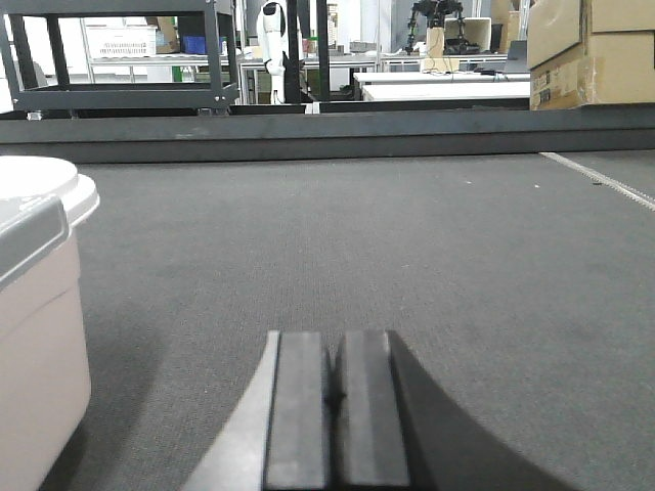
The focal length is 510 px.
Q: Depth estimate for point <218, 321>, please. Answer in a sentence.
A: Point <218, 321> has a depth from the camera of 42.5 centimetres.
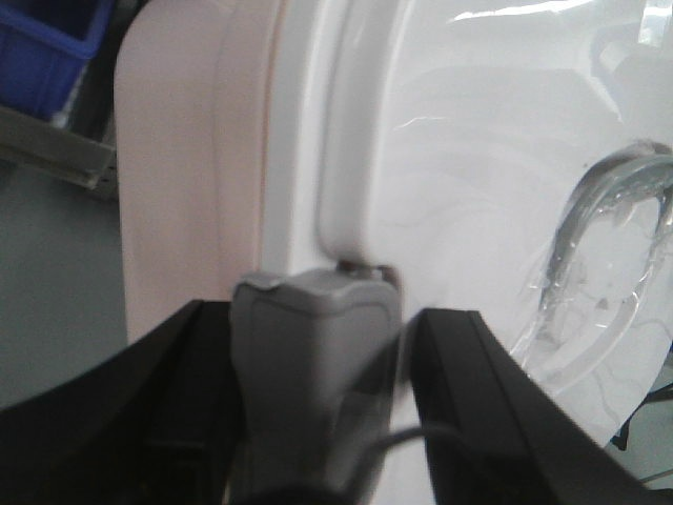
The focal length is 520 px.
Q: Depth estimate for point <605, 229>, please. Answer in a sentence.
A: Point <605, 229> has a depth from the camera of 18.9 centimetres.
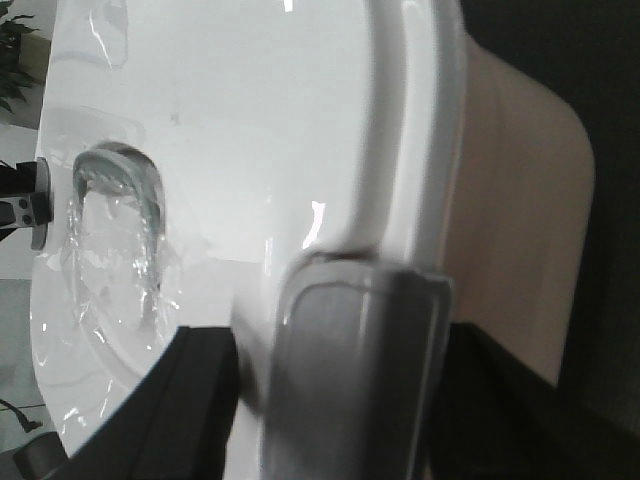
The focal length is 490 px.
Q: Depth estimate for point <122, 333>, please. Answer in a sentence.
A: Point <122, 333> has a depth from the camera of 17.2 centimetres.
